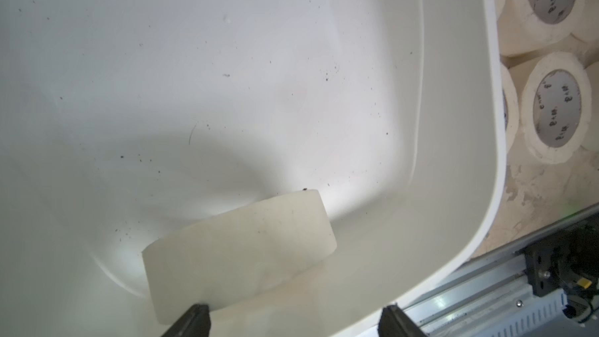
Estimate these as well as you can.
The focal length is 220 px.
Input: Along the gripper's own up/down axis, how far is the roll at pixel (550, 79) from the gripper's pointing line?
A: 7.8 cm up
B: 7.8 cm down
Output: A
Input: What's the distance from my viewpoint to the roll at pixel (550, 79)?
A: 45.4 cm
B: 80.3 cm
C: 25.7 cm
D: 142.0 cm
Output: C
